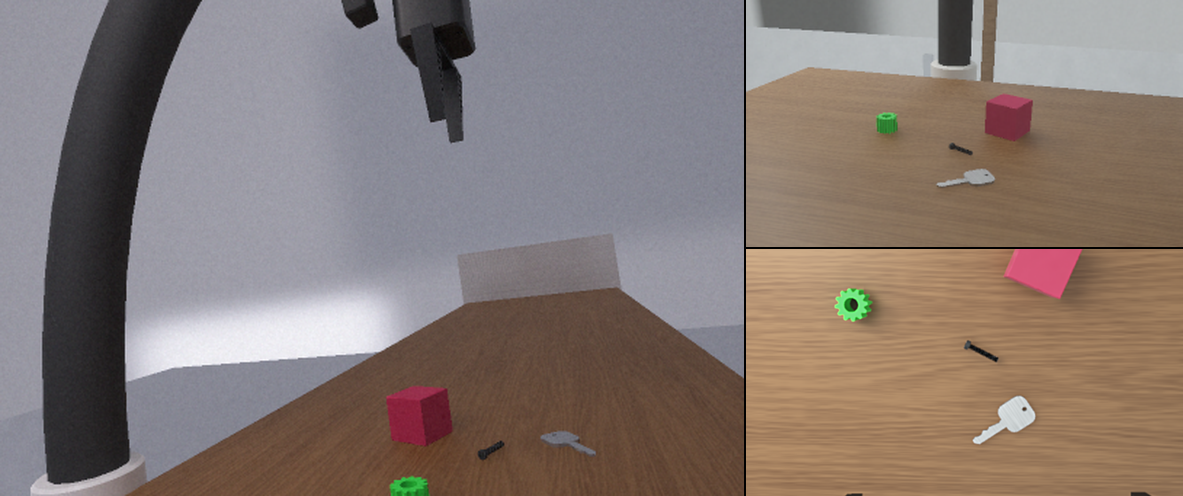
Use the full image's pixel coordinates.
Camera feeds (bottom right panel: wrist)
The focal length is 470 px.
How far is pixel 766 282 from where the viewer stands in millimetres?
378

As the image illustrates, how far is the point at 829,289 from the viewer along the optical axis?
37.8 centimetres

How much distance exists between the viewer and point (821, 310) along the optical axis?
381 millimetres

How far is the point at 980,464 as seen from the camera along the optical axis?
405 mm

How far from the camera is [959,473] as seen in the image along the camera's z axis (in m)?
0.407

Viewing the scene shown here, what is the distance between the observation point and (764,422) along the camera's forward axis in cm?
40.1

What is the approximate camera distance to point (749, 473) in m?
0.410
